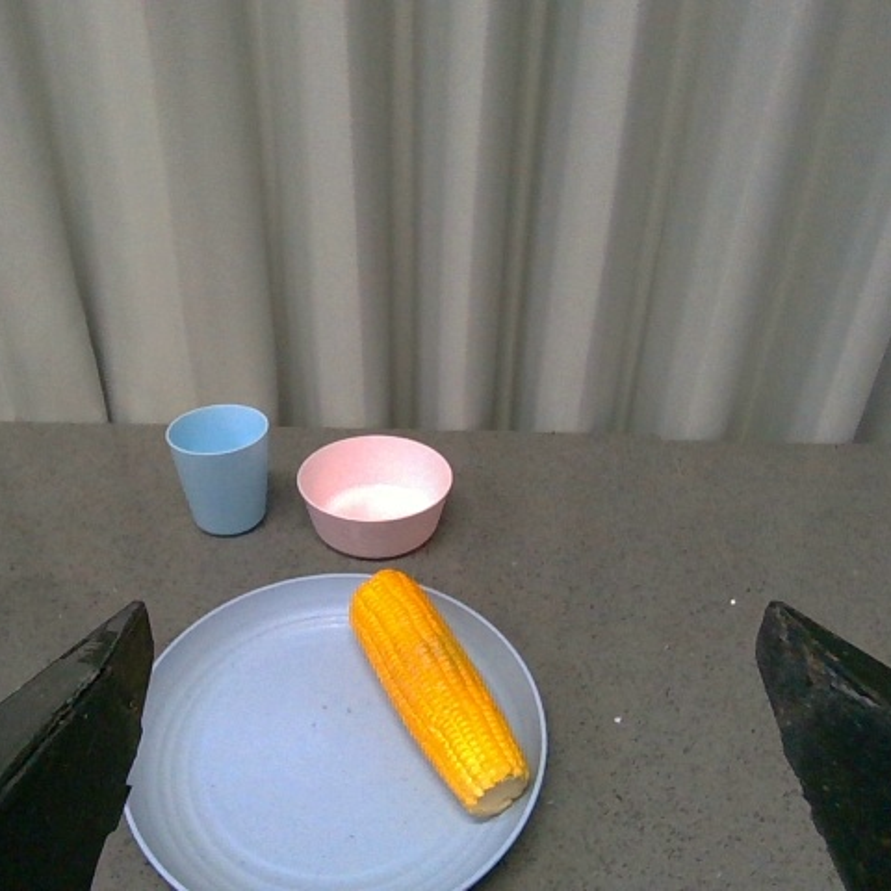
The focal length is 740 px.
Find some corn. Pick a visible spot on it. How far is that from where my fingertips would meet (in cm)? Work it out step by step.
Where the fingertips would meet: pixel (438, 620), depth: about 10.0 cm
Corn: pixel (446, 706), depth: about 37.9 cm
Ahead = object depth - fingertip depth = 37.9 - 10.0 = 27.9 cm
Right of the fingertips: about 2.6 cm
Down from the fingertips: about 10.7 cm
Straight-line distance = sqrt(ahead^2 + right^2 + down^2) = sqrt(27.9^2 + 2.6^2 + 10.7^2) = 30.0 cm
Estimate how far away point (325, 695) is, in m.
0.438
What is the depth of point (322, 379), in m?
0.728
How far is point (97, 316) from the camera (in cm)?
70.7
